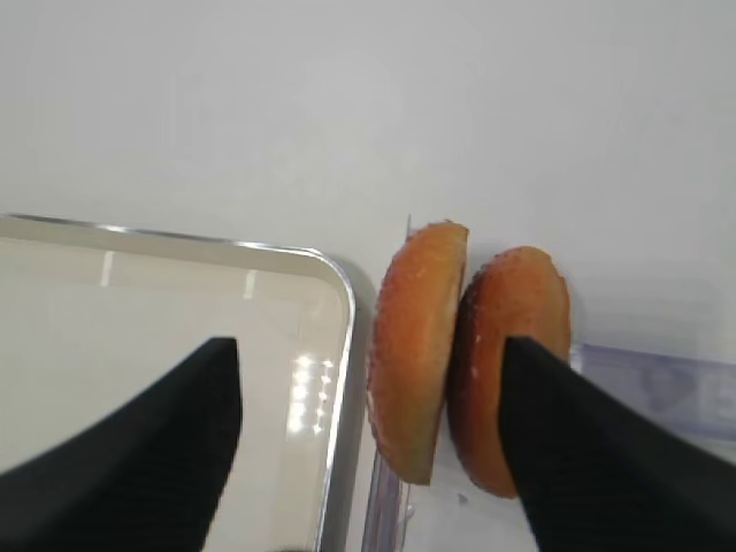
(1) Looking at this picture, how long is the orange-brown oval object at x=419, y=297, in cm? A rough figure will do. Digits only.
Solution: 8
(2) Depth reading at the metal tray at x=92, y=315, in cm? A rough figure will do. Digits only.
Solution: 31
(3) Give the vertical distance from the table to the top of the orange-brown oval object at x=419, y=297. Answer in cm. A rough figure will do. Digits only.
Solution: 11
